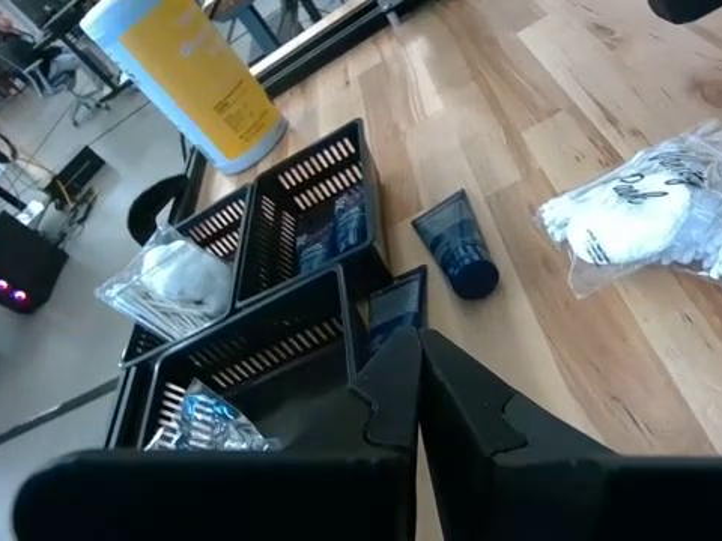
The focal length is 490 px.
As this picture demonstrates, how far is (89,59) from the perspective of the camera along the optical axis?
15.922ft

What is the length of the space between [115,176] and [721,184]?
4421mm

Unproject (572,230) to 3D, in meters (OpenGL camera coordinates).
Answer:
(0.117, 0.022, -0.266)

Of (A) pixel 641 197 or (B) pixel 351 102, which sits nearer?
(A) pixel 641 197

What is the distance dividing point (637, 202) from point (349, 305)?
0.163 m

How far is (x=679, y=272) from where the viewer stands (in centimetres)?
24.1

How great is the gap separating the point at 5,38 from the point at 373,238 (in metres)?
6.049

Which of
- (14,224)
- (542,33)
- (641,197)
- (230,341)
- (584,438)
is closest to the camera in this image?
(584,438)

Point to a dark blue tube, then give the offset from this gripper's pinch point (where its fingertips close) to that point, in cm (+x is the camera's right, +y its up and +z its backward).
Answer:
(458, 247), offset (4.6, 3.4, -18.8)

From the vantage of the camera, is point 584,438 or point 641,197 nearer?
point 584,438

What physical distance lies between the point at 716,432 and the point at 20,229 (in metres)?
3.895

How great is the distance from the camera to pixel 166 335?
395 millimetres

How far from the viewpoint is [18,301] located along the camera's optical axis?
3.141 metres

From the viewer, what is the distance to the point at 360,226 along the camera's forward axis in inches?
14.17

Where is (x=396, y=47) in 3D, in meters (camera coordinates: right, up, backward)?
(0.043, 0.269, -0.587)

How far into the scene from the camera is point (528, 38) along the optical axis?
0.443 meters

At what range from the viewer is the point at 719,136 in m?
0.262

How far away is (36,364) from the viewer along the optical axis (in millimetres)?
2729
